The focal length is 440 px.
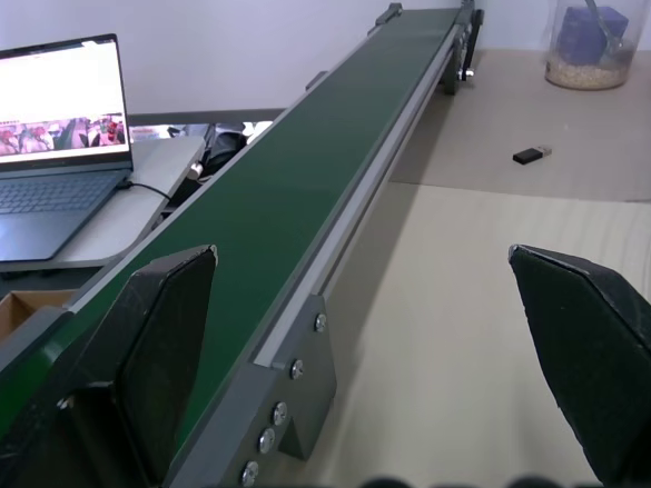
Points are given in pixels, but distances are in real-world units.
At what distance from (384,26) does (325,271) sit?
449 millimetres

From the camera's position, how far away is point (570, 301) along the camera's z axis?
0.263 ft

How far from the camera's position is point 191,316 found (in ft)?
0.278

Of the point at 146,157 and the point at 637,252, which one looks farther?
the point at 146,157

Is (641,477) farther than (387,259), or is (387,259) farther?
(387,259)

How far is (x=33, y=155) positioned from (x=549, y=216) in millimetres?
795

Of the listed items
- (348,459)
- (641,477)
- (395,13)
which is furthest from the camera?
(395,13)

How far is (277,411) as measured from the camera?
5.64 inches

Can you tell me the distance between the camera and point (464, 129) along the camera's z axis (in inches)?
17.17

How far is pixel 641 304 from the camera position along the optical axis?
70mm

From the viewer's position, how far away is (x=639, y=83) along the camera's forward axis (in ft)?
1.588

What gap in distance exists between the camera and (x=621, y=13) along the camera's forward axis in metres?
0.436

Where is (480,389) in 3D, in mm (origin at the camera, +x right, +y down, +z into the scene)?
(74, 70, 210)

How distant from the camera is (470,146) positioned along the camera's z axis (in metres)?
0.407

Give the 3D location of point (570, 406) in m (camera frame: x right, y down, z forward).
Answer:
(0.046, 0.030, 0.081)

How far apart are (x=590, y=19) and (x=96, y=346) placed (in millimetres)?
553

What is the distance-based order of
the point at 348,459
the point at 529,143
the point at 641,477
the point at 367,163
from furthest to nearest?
1. the point at 529,143
2. the point at 367,163
3. the point at 348,459
4. the point at 641,477

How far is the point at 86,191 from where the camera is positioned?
1.983ft

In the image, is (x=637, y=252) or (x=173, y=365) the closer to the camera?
(x=173, y=365)

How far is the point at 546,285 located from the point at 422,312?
0.168m

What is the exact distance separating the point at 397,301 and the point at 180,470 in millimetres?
165

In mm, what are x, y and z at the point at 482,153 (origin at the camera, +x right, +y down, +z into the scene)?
(141, -81, 392)

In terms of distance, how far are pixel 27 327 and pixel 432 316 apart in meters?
0.195
